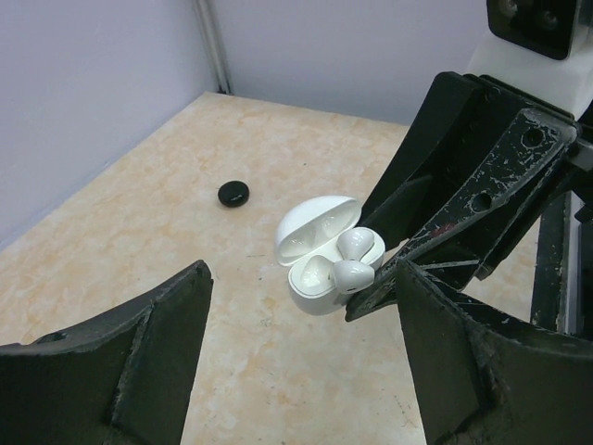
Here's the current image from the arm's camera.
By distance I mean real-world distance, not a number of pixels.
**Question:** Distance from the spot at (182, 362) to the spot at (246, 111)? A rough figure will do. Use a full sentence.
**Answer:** The straight-line distance between the spot at (246, 111) and the spot at (182, 362) is 709 mm.

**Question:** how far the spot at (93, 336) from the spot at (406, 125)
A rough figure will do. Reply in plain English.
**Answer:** Straight-line distance, the spot at (93, 336) to the spot at (406, 125): 671 mm.

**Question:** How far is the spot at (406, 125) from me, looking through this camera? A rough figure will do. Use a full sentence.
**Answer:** Measured from the camera, the spot at (406, 125) is 668 mm away.

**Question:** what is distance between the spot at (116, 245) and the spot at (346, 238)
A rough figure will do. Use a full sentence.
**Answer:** The distance separating the spot at (116, 245) and the spot at (346, 238) is roughly 471 mm.

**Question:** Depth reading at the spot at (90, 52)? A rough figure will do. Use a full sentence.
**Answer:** From the lens, the spot at (90, 52) is about 584 mm away.

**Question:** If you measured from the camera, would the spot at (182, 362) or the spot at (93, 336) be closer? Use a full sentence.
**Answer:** Comparing how far the spot at (182, 362) and the spot at (93, 336) are from the camera, the nearer is the spot at (93, 336).

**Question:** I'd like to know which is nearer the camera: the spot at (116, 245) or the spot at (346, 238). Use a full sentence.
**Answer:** Looking at the spot at (116, 245) and the spot at (346, 238), the camera sits closer to the spot at (346, 238).

